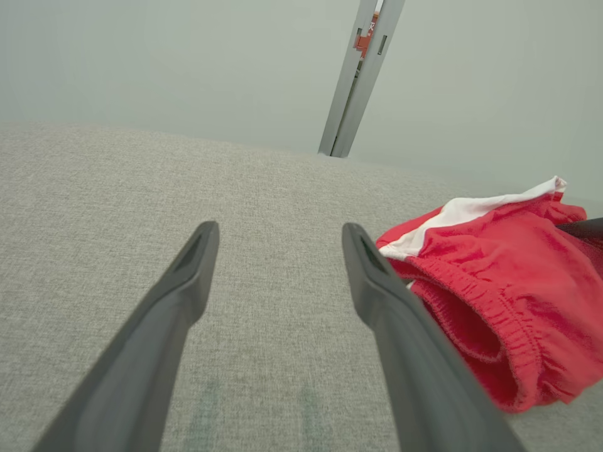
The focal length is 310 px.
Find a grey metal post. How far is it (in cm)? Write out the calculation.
Location: (362, 75)
Edges: (341, 70), (376, 81)
Span in the image = √((376 - 341)² + (81 - 70)²) = 37 px
Actual span ≈ 7.8 cm
Depth = focal length · actual span / span in the image = 310 · 7.8 / 37 = 65.4 cm
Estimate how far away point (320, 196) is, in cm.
30.5
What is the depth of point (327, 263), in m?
0.229
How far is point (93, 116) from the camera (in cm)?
66.1
